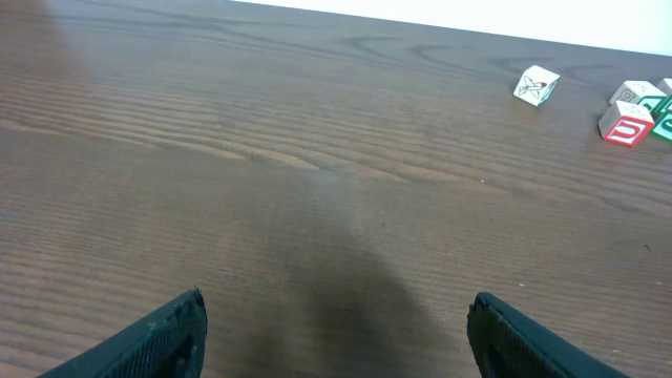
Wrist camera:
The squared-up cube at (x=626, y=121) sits 14.7 in from the gripper's fingertips.
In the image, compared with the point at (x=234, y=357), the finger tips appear higher.
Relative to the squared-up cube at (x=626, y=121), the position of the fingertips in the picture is lower.
